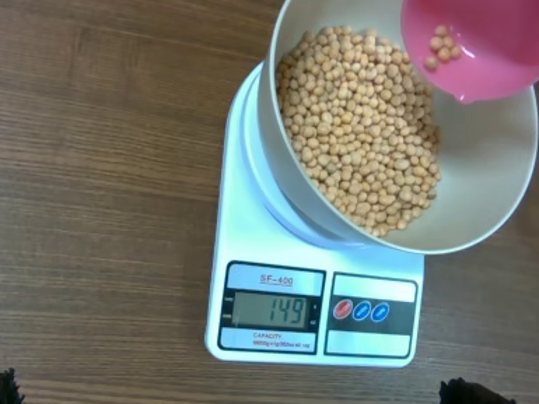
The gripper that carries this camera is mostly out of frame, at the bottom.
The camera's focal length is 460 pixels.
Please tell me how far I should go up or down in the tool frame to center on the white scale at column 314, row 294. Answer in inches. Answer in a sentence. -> It's 3.5 inches down.
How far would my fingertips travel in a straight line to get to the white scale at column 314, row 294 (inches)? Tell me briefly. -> Around 8.1 inches to the white scale at column 314, row 294.
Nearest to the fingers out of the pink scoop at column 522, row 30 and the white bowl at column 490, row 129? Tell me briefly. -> The nearer one: the pink scoop.
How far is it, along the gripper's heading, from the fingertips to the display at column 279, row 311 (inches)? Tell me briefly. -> 6.7 inches along the approach axis.
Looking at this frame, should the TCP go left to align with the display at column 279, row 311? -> No
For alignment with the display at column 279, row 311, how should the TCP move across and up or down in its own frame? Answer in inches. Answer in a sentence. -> Move the gripper 0.9 inches right and 3.7 inches down.
